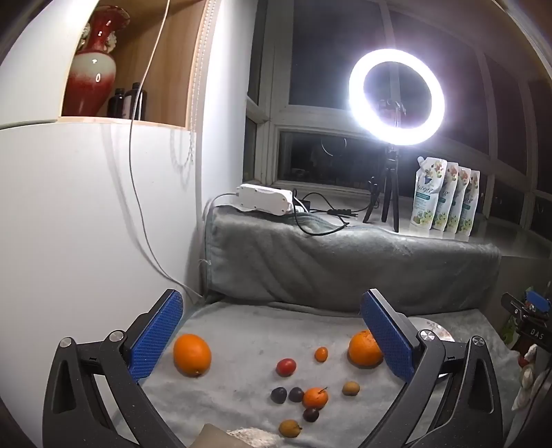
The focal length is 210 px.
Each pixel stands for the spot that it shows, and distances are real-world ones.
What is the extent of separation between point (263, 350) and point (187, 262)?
237mm

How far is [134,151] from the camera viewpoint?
0.768ft

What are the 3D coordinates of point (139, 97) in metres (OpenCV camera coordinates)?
(-0.294, -0.294, 0.334)

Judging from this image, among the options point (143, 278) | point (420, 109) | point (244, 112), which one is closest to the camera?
point (143, 278)

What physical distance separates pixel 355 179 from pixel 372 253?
0.873 m

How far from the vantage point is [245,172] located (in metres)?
1.016

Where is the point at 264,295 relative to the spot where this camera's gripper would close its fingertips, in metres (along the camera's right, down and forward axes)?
(-0.015, 0.116, 0.332)

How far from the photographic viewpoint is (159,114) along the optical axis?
36.7cm

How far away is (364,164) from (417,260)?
0.879 m

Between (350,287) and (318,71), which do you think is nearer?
(350,287)

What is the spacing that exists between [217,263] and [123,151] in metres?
0.287

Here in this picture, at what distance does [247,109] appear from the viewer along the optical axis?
0.766 m

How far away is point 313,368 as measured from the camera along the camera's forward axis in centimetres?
30.5

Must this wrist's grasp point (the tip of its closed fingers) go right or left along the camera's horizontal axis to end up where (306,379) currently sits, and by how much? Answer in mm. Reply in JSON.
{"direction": "right", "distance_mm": 58}

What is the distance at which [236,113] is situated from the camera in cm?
56.8

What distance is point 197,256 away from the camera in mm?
465

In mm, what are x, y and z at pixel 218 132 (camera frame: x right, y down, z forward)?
(-130, -240, 474)

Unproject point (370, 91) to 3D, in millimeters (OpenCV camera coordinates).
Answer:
(257, -360, 421)

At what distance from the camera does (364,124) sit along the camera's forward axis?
450mm

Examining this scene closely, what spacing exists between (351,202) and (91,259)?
3.561 feet

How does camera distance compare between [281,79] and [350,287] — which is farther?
[281,79]

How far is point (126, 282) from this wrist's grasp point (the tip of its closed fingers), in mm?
236

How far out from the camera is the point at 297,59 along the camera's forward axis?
35.11 inches

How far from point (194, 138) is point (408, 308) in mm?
628

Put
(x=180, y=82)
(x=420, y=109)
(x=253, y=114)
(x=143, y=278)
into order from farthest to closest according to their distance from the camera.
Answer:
(x=253, y=114), (x=420, y=109), (x=180, y=82), (x=143, y=278)

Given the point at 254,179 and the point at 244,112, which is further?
the point at 254,179

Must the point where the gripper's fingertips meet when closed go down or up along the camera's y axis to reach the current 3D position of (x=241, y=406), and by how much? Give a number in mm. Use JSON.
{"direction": "down", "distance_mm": 222}
